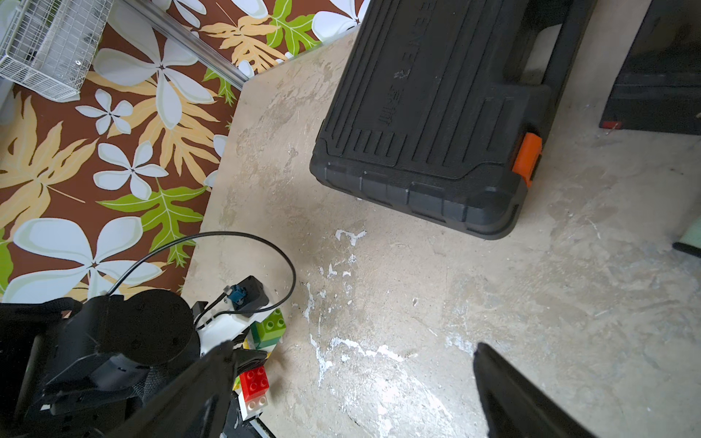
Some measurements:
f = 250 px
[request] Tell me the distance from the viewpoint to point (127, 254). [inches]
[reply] 25.1 in
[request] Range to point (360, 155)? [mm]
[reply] 310 mm
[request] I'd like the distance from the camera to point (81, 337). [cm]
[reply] 17.2 cm
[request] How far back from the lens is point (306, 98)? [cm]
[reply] 55.2 cm
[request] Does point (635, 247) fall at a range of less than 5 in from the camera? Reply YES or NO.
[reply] NO
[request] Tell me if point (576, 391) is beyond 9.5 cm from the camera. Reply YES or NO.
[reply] YES
